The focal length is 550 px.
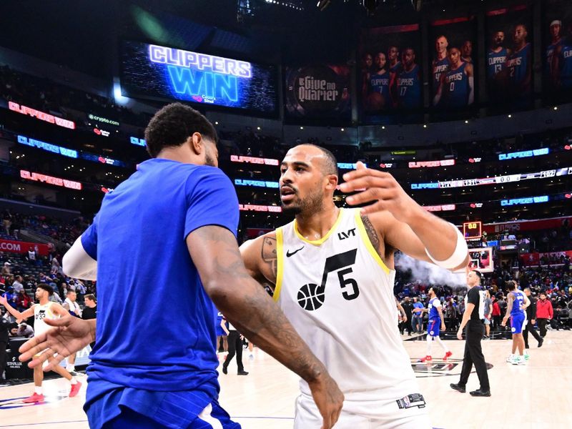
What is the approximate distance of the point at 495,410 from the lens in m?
8.69

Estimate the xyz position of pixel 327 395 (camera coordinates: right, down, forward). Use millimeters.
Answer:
(142, 625, 1906)

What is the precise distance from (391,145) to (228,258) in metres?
56.7

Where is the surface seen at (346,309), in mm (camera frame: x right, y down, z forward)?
(340, 533, 3113)

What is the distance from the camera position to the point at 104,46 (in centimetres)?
4619

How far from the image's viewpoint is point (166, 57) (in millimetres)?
48375

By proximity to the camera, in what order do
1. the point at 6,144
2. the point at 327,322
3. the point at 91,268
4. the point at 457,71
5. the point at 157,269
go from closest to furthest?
the point at 157,269 < the point at 91,268 < the point at 327,322 < the point at 6,144 < the point at 457,71

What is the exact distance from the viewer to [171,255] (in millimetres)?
1870

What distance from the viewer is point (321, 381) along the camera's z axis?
6.23ft

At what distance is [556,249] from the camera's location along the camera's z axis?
46688mm

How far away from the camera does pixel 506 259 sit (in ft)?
163

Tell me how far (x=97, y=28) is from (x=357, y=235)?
47556 millimetres

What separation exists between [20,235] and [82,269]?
111 ft

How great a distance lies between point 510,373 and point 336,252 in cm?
1150

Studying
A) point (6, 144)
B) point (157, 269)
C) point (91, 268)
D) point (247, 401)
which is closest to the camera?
point (157, 269)

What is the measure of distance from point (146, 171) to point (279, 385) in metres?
10.6

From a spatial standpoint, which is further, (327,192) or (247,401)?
(247,401)

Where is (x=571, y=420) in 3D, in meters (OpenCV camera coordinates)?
(4.05, 2.92, 7.84)

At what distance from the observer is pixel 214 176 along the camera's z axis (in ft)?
6.39

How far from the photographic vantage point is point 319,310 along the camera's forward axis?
3.13 metres

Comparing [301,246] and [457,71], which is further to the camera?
[457,71]

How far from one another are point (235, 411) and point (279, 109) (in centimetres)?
4840

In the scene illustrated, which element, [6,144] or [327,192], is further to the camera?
[6,144]
